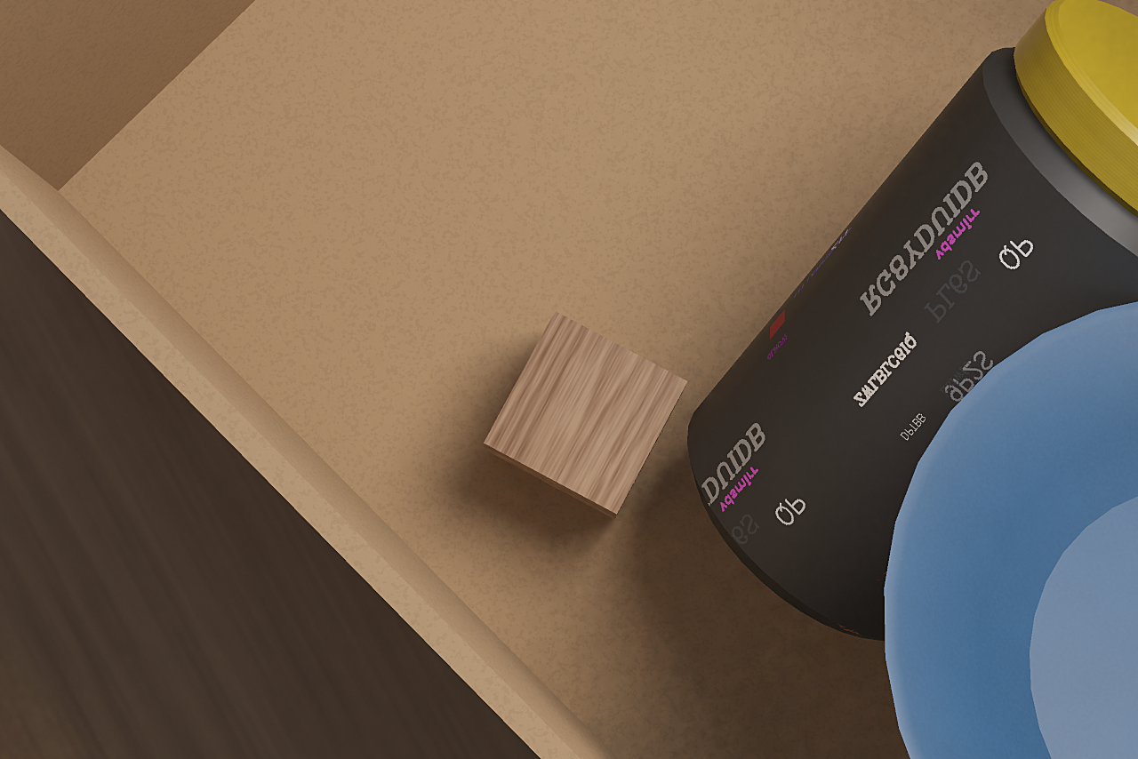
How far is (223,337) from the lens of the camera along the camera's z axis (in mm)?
676

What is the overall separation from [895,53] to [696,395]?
10.5 cm

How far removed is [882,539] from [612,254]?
128 mm

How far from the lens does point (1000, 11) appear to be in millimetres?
683

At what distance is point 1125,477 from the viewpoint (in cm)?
54.7

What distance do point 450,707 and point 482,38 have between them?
17.7 cm

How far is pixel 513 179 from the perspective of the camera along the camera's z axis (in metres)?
0.679

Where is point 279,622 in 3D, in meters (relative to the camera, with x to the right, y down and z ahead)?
(-0.076, 0.064, 0.672)

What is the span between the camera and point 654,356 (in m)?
0.675

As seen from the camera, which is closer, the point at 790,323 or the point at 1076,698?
the point at 1076,698

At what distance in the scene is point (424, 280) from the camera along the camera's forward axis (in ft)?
2.222

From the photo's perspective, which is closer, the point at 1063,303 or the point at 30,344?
the point at 1063,303

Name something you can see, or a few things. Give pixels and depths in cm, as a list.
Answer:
- cube [584, 414]: 63.6 cm

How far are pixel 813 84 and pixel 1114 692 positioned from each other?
0.706 ft

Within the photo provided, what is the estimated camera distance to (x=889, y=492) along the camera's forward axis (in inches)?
22.95

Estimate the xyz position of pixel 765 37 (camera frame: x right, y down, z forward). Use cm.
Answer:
(5.2, -9.1, 68.2)

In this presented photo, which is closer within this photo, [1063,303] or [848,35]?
[1063,303]

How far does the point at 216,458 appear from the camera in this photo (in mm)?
676
